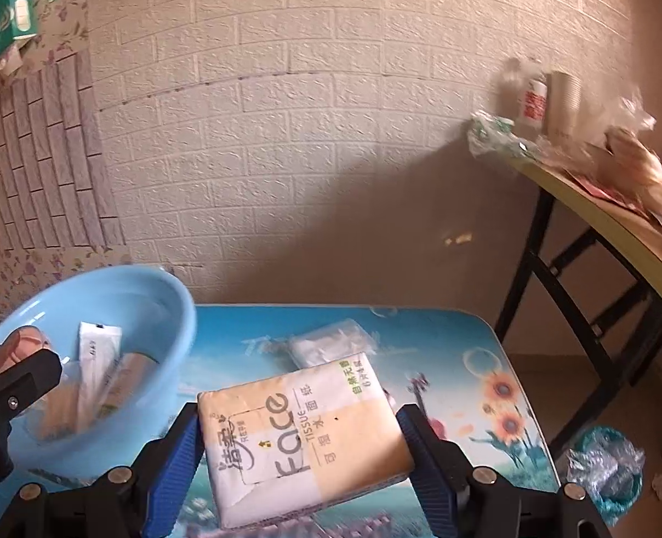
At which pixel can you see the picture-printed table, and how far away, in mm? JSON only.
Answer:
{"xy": [464, 382], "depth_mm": 324}

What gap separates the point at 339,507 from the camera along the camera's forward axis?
0.674 ft

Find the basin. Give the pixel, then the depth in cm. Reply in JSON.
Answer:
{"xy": [158, 327], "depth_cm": 31.6}

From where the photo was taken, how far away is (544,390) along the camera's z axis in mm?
952

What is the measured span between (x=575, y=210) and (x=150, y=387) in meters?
0.468

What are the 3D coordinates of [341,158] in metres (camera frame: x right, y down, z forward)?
(0.027, -0.248, 0.726)

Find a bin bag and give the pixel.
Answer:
[601, 469]

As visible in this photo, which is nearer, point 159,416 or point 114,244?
point 159,416

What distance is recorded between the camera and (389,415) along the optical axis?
100mm

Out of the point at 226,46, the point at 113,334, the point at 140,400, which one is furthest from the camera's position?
the point at 226,46

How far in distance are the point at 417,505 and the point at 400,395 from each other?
0.382 feet

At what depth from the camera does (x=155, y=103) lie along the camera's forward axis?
0.647 metres

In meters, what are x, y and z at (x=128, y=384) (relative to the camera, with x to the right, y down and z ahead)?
(-0.177, 0.096, 0.242)

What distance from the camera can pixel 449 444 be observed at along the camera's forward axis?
85 mm

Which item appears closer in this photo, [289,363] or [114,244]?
[289,363]

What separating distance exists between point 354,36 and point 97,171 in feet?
2.365

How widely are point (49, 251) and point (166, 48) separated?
78.6 centimetres

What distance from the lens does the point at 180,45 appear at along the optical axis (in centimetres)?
57.7

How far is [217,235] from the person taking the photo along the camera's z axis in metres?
0.834

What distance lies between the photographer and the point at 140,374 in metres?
0.256
